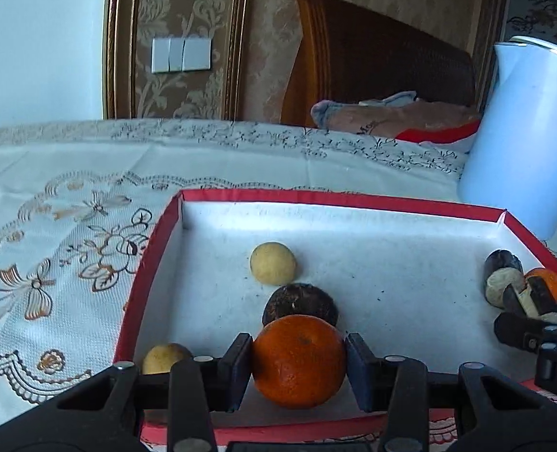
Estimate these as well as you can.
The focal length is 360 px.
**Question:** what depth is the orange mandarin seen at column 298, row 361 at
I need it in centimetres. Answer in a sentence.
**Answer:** The orange mandarin seen at column 298, row 361 lies at roughly 13 cm from the camera.

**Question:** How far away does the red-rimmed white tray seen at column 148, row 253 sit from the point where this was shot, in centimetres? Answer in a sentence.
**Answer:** The red-rimmed white tray seen at column 148, row 253 lies at roughly 21 cm from the camera.

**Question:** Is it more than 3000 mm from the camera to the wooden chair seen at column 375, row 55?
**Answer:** No

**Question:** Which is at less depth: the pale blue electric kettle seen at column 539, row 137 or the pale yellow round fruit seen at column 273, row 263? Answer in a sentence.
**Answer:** For the pale blue electric kettle seen at column 539, row 137 versus the pale yellow round fruit seen at column 273, row 263, closer to the camera is the pale yellow round fruit.

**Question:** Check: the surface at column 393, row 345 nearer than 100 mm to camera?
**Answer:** No

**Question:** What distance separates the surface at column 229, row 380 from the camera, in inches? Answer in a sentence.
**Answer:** The surface at column 229, row 380 has a depth from the camera of 4 in.

